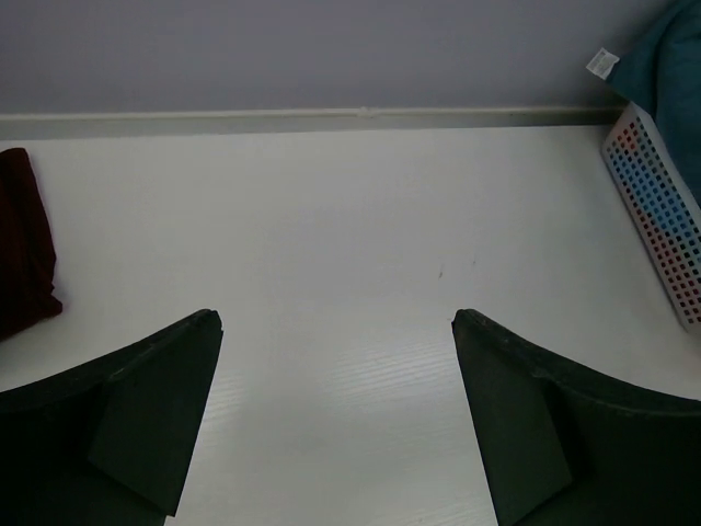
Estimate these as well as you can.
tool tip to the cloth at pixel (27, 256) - 0.36 meters
